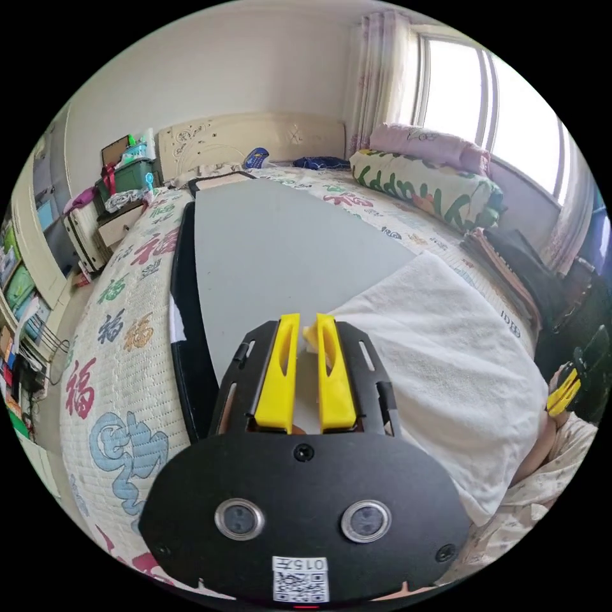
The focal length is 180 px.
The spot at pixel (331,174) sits 154 cm from the camera.
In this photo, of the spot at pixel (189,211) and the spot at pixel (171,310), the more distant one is the spot at pixel (189,211).
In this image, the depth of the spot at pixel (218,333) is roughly 28 cm.
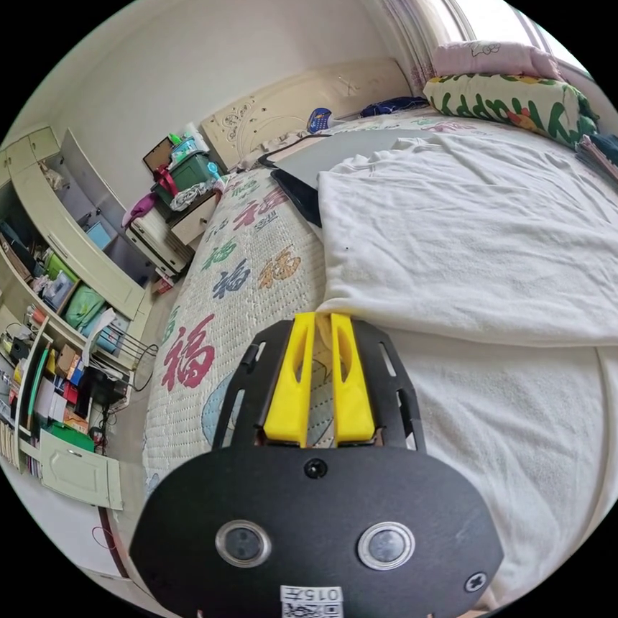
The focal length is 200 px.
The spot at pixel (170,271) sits 224 cm from the camera.
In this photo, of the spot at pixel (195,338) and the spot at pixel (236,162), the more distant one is the spot at pixel (236,162).
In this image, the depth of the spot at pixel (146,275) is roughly 249 cm.
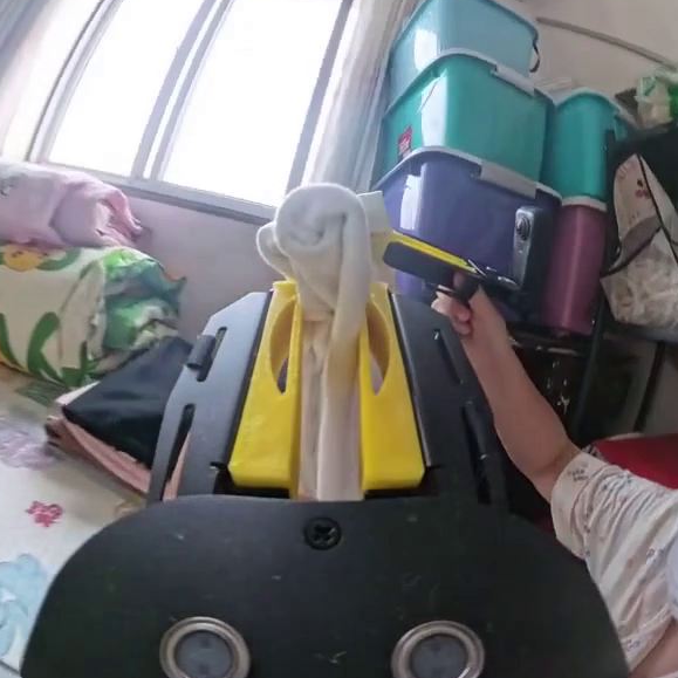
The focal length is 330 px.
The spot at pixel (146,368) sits 70 cm from the camera.
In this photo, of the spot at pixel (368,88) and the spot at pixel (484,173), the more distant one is the spot at pixel (368,88).
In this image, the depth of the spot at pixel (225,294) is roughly 152 cm.
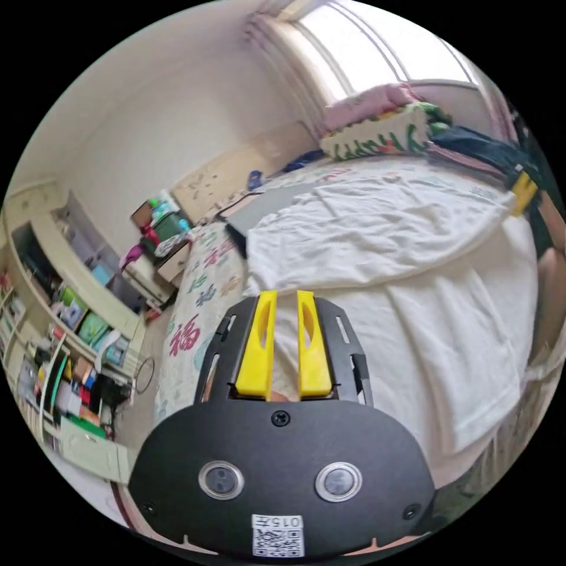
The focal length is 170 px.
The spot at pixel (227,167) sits 214 cm from the camera.
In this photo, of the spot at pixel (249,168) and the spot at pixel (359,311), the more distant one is the spot at pixel (249,168).
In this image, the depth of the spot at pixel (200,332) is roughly 46 cm.
